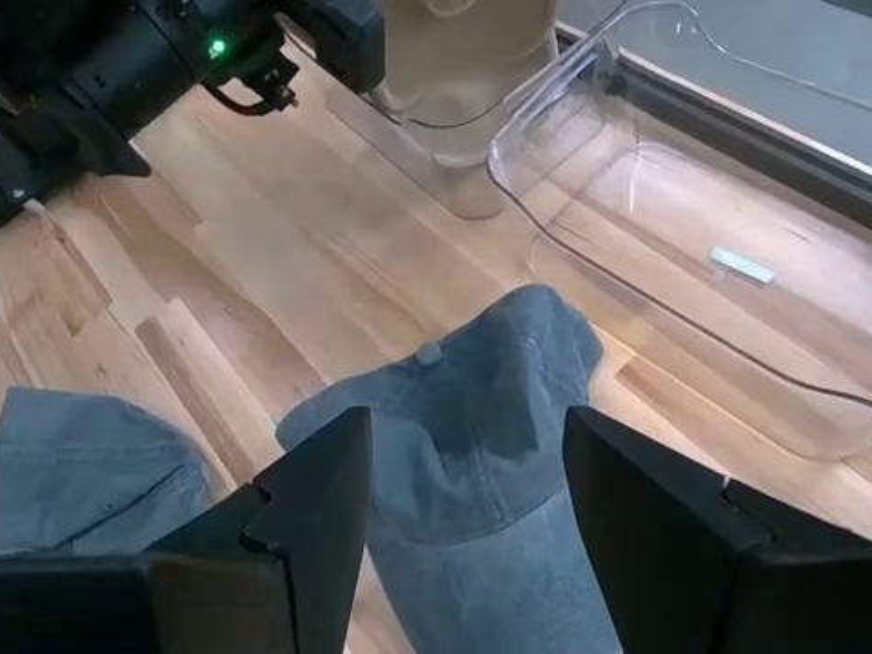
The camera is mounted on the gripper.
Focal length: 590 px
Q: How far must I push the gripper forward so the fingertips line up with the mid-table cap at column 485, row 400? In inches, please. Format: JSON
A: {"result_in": 8.6}
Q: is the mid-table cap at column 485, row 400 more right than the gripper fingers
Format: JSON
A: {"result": true}
